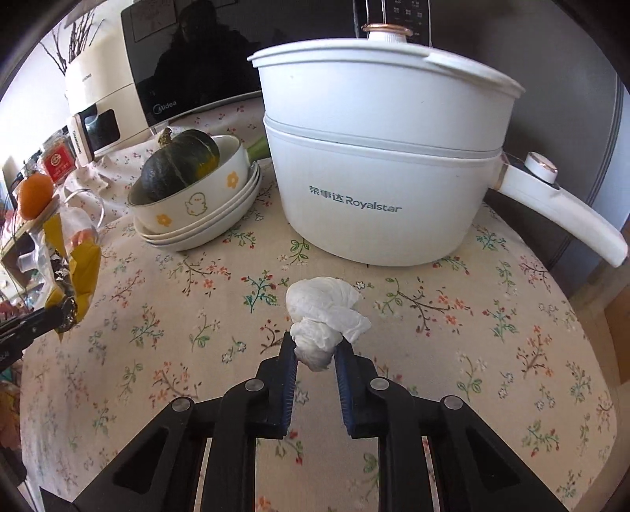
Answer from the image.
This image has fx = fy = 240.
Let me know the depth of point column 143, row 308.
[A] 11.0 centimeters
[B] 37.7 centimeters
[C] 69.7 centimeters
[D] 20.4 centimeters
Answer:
D
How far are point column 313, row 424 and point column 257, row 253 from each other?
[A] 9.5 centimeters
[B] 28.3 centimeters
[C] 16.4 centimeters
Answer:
C
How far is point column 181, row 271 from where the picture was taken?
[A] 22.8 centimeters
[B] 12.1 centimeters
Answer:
A
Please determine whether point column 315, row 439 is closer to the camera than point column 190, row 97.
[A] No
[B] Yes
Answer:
B
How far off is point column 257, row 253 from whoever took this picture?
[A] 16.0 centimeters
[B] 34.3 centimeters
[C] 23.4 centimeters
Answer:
C
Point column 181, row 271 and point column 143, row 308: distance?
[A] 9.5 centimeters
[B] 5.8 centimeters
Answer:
B
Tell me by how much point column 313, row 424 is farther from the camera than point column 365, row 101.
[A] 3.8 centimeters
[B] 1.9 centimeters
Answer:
A
